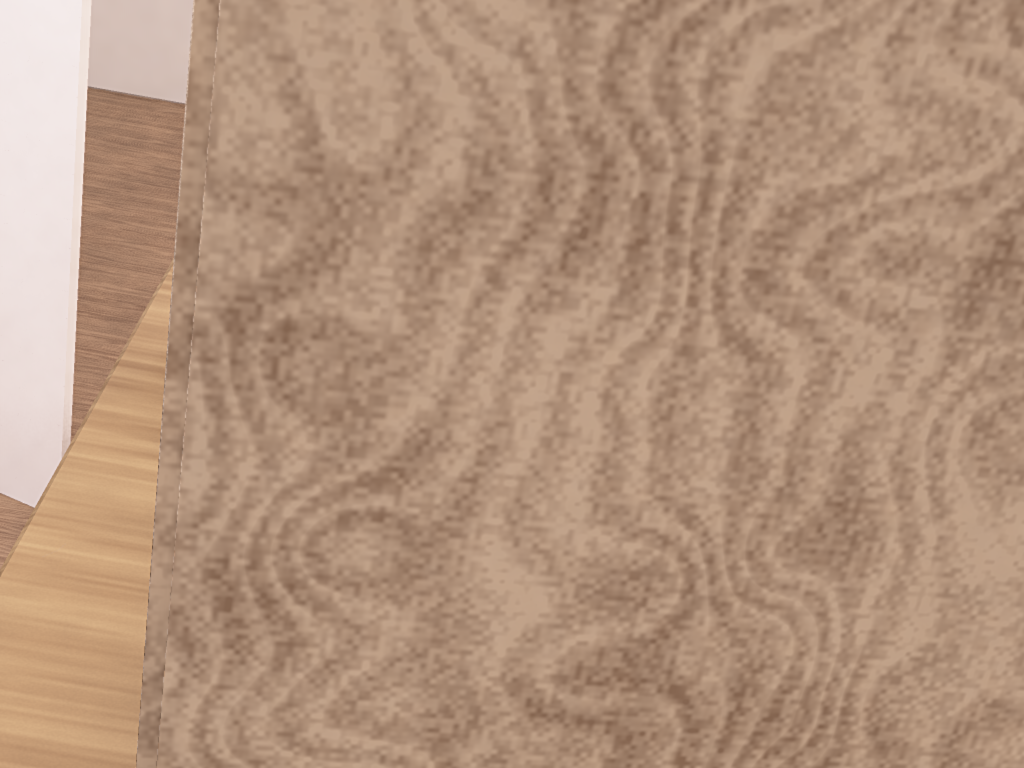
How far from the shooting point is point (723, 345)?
290 mm

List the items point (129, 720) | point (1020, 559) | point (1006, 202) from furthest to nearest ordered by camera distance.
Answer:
point (129, 720) → point (1020, 559) → point (1006, 202)

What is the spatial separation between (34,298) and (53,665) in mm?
1321

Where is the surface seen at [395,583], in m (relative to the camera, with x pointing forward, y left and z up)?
(0.305, 0.020, -0.033)

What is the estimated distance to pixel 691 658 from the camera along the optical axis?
1.056 feet

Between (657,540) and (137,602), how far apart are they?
27.0cm

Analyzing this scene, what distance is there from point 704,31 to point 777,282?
44 millimetres

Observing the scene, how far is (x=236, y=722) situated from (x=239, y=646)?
0.017 metres

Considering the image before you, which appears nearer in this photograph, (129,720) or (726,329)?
(726,329)

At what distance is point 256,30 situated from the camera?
0.834ft

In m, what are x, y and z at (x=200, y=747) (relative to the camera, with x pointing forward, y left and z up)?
(0.318, 0.054, -0.064)

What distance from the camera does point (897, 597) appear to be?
32.1 cm

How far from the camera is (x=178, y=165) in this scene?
8.852ft

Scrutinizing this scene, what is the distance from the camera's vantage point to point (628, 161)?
10.69 inches

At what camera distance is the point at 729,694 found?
0.327 metres

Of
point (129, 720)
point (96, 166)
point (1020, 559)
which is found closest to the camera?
point (1020, 559)

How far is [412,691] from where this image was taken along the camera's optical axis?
12.51 inches

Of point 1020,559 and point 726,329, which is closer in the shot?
point 726,329

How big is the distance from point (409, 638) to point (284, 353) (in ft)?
0.197

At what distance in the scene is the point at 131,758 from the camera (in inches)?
18.91

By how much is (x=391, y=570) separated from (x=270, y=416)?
36 mm

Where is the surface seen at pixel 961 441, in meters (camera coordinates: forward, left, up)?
(0.305, -0.075, -0.010)

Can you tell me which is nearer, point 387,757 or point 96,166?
point 387,757
